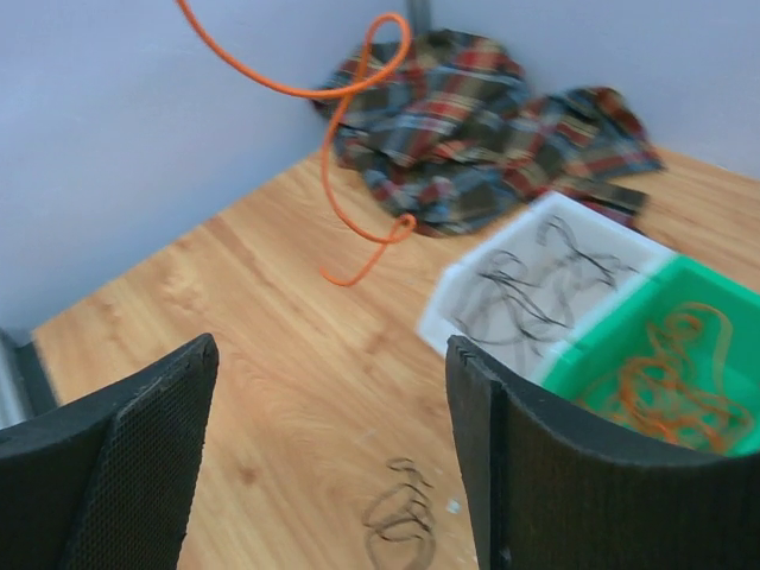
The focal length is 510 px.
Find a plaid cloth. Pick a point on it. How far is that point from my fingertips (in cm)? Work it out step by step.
Where the fingertips would meet: at (332, 349), depth ~ 14.9 cm
Plaid cloth: at (460, 145), depth ~ 62.5 cm
Forward = object depth - fingertip depth = 62.5 - 14.9 = 47.6 cm
Right of the fingertips ~ 13.7 cm
Down from the fingertips ~ -18.7 cm
Distance = sqrt(forward**2 + right**2 + down**2) = sqrt(47.6**2 + 13.7**2 + (-18.7)**2) = 52.9 cm
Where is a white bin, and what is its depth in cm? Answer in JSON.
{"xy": [530, 287], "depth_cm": 48.0}
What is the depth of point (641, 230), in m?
0.528
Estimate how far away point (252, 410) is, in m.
0.480
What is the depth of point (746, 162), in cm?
53.9
